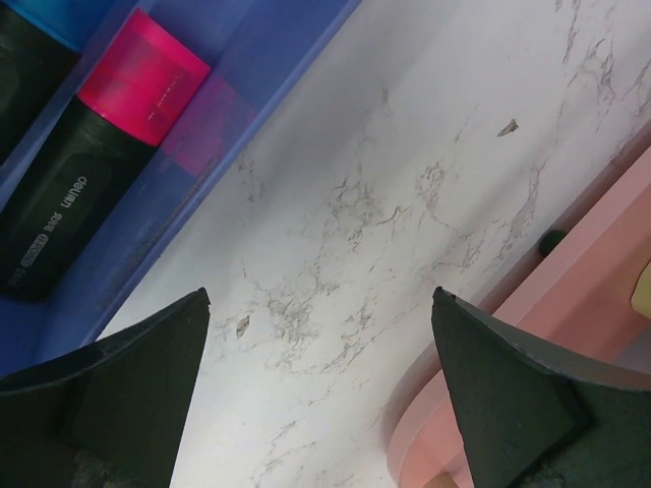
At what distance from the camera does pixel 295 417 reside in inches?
9.91

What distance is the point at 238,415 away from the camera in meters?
0.230

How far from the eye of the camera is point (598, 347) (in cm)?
31.7

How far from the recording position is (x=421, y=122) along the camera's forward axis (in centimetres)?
18.9

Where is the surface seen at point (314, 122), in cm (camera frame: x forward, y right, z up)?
(16.9, -0.4, 5.2)

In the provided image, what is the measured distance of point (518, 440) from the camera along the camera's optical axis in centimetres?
8.4

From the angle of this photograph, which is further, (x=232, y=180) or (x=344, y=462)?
(x=344, y=462)

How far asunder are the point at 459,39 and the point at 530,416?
16.2 cm

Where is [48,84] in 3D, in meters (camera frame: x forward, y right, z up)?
(0.113, -0.079, 0.046)

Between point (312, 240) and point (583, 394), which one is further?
point (312, 240)

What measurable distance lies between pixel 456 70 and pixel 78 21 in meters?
0.151

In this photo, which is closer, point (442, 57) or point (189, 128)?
point (189, 128)

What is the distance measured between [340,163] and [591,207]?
0.201 meters

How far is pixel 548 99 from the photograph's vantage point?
0.705ft

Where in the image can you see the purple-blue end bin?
(276, 82)

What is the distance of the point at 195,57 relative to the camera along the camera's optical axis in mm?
124

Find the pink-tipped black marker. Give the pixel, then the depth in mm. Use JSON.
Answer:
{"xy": [76, 194], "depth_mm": 128}

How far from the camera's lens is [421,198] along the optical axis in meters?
0.211

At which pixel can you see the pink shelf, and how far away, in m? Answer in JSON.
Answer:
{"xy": [570, 337], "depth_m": 0.283}

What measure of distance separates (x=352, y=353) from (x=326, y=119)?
0.469 feet
